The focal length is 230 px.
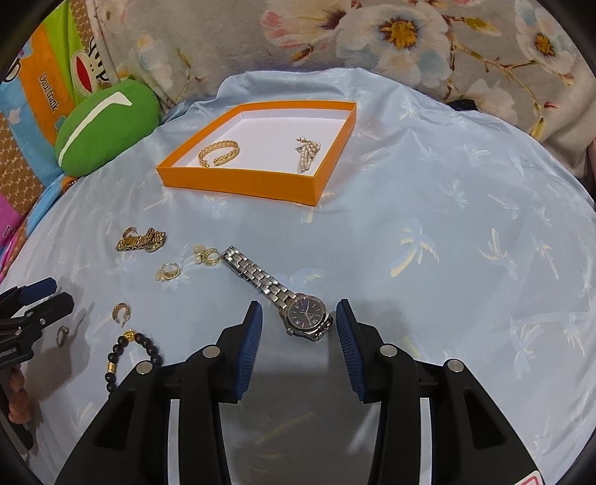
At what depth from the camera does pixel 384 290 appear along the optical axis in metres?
0.139

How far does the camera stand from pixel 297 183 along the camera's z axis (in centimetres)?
18.1

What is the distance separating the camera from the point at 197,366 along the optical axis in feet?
0.220

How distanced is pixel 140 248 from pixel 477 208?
1.103 feet

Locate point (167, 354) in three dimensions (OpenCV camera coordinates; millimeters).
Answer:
(-85, 66, 120)

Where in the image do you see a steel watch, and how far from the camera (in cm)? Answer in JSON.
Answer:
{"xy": [307, 317], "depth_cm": 12.7}

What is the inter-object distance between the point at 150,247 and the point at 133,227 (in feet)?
0.181

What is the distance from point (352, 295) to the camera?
0.458 feet

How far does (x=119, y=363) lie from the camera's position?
4.45 inches

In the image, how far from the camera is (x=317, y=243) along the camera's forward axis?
169 mm

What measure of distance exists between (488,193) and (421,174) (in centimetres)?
9.1

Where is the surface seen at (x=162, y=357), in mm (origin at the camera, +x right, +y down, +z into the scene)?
(-88, 69, 119)

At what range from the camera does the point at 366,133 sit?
0.913ft

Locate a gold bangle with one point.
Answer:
(219, 152)

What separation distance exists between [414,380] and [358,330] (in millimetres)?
36

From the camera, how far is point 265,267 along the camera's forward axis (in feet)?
0.521

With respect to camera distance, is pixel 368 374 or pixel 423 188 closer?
pixel 368 374

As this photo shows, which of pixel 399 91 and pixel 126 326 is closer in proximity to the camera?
pixel 126 326

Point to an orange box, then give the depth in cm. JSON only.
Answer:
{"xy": [238, 183], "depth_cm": 20.3}
